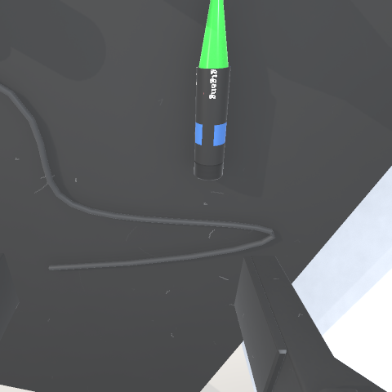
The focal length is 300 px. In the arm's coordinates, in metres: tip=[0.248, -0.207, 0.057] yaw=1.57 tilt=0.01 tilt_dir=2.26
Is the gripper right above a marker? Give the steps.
Marker: pixel (211, 97)
Going straight down, the gripper lands at: (141, 150)
Error right in the picture ≈ 0.039 m
Error up in the picture ≈ 0.037 m
Picture right, in the arm's axes = (cos(yaw), sin(yaw)) = (cos(1.57), sin(1.57)) = (0.001, 1.000)
Picture up, in the arm's axes = (-sin(yaw), cos(yaw)) = (-1.000, 0.001)
Move = error right × picture right + error up × picture up = 0.039 × (0.001, 1.000) + 0.037 × (-1.000, 0.001) = (-0.037, 0.039) m
Target = tip + move = (0.248, -0.207) + (-0.037, 0.039) = (0.211, -0.168) m
Length of the move = √((-0.037)² + 0.039²) = 0.054 m
Lined up (within 0.02 m)? 0.054 ≥ 0.02, so no
